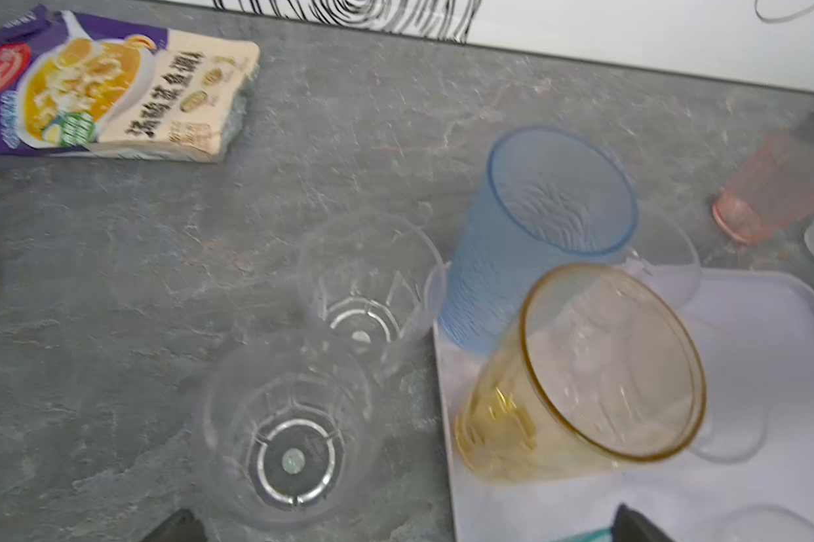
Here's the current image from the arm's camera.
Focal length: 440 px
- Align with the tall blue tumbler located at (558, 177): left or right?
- right
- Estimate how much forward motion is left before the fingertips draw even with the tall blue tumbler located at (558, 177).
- 19.7 cm
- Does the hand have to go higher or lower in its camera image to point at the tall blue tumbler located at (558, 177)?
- up
